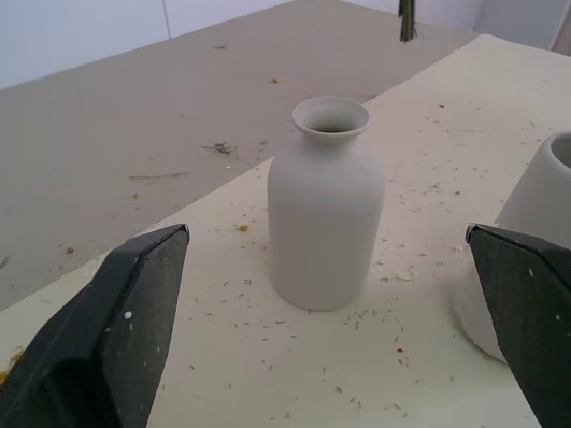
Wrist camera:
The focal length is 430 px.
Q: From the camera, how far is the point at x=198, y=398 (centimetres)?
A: The camera is 25.4 cm from the point at x=198, y=398.
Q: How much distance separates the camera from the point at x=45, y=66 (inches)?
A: About 23.4 in.
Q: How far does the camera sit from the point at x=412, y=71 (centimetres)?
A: 61.2 cm.
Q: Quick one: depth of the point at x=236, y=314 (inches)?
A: Around 11.7 in.
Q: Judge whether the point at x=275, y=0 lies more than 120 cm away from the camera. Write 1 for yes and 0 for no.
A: 0
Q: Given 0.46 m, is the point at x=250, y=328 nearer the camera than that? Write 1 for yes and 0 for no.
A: 1
